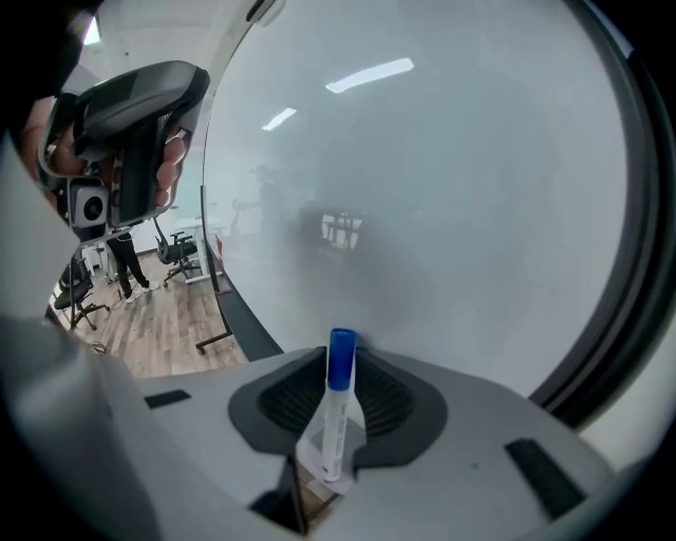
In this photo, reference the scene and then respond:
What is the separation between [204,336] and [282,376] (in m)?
2.84

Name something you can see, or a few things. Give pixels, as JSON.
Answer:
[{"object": "whiteboard", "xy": [455, 210]}, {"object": "wood floor", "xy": [160, 329]}]

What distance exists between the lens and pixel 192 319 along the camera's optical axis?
208.2cm

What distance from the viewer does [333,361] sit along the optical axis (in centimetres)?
9.9

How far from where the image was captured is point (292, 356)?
0.291 feet

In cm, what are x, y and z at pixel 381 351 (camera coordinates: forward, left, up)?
(9.6, -2.8, -5.4)

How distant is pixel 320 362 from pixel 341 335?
2.3 centimetres

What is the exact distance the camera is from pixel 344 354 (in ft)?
0.32

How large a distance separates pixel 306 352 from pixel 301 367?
0.02 meters

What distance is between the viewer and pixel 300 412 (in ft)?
0.23

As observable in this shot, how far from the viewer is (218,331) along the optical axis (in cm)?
192.6

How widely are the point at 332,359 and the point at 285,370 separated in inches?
1.51

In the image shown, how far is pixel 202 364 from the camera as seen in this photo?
57.84 inches

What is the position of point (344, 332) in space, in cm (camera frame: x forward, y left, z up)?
(10.0, -0.4, -4.1)

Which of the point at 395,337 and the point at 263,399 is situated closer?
the point at 263,399

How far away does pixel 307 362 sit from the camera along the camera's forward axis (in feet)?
0.27
